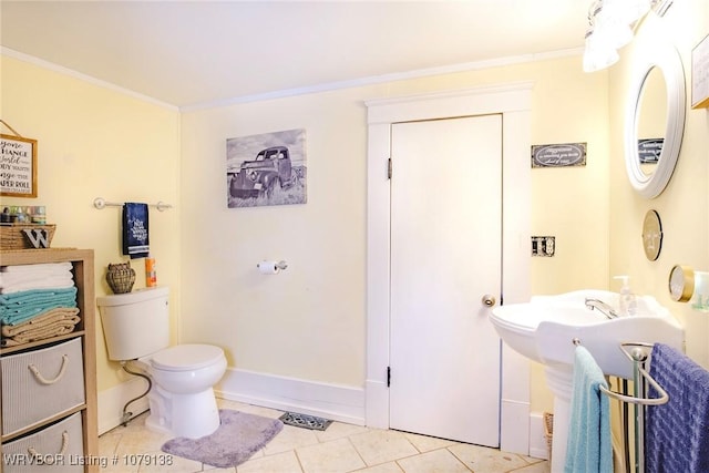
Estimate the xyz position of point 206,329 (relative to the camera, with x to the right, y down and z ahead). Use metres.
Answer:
(-1.14, 0.72, 2.68)

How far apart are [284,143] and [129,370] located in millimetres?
1870

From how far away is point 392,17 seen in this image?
1588mm

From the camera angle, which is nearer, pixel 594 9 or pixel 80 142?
pixel 594 9

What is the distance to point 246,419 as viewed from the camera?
2303 mm

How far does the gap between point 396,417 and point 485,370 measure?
63 cm

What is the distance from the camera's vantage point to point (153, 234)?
257 cm

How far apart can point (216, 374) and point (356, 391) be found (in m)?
0.88

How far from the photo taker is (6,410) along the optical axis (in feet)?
4.60

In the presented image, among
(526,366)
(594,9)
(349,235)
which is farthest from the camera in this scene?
(349,235)

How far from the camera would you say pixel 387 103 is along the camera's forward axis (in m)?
2.14

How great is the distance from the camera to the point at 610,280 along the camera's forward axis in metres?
1.79

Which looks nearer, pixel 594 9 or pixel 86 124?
pixel 594 9

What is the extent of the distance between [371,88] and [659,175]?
1.57 meters

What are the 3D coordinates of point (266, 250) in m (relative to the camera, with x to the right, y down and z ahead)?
(-0.63, 0.10, 2.48)

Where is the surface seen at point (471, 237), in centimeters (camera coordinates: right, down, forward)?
(67, 1, 200)

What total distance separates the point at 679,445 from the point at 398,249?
57.6 inches

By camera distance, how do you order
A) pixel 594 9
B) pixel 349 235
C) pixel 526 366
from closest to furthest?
pixel 594 9 → pixel 526 366 → pixel 349 235

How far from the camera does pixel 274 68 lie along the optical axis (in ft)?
6.83

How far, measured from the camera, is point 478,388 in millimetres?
2006

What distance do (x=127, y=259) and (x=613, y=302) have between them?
2.83m

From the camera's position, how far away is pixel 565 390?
133 centimetres

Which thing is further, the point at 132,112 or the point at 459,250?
the point at 132,112
